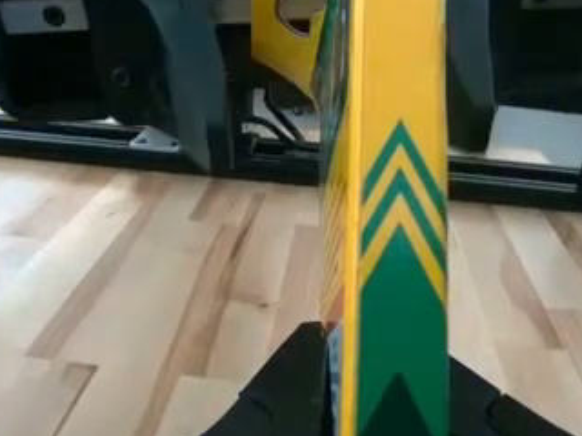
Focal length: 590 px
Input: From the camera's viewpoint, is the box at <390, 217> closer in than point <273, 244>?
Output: yes
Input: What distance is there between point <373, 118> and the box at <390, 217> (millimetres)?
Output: approx. 11 mm
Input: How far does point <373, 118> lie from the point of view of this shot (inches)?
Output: approx. 2.5 in
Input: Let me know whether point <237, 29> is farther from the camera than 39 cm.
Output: no
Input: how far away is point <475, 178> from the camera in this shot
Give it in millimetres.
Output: approx. 555 mm
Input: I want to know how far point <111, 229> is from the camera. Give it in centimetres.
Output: approx. 45.5 cm
